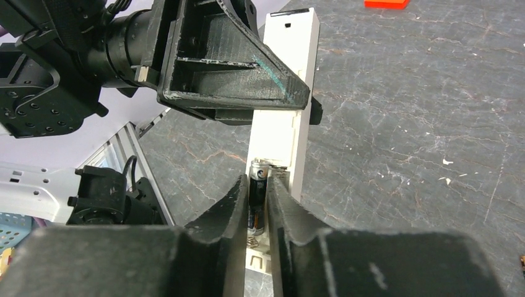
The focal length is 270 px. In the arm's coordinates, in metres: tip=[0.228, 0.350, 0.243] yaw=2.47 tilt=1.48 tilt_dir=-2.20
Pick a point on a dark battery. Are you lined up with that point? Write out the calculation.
Dark battery: at (257, 176)
Going straight down, the gripper lands at: (337, 258)
Gap right in the picture ~ 0.003 m
Gap up in the picture ~ -0.002 m
Picture right, in the arm's axes = (cos(yaw), sin(yaw)) = (cos(2.47), sin(2.47)) = (-0.783, 0.622)
Picture up, in the arm's axes = (-sin(yaw), cos(yaw)) = (-0.622, -0.783)
Move = gap right * picture right + gap up * picture up = 0.003 * (-0.783, 0.622) + (-0.002) * (-0.622, -0.783) = (-0.001, 0.003) m
Target = tip + move = (0.228, 0.350) + (-0.001, 0.003) = (0.227, 0.353) m
Distance to move = sqrt((-0.001)**2 + 0.003**2) = 0.003 m
Lined up (within 0.02 m)? 0.003 < 0.02, so yes
